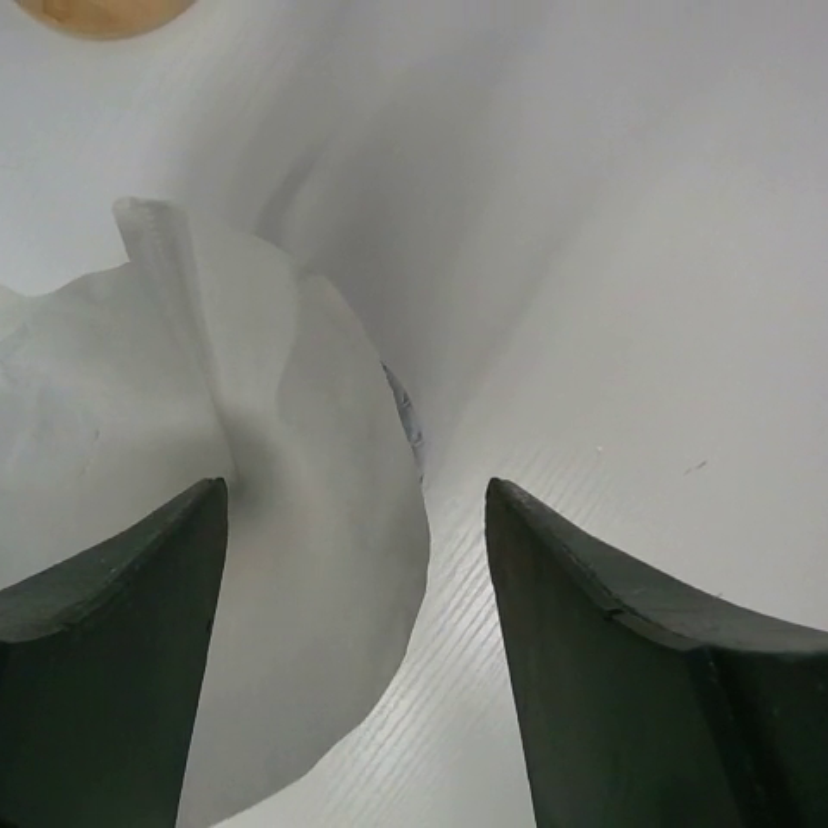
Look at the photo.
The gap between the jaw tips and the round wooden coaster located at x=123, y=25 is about 10.2 inches.
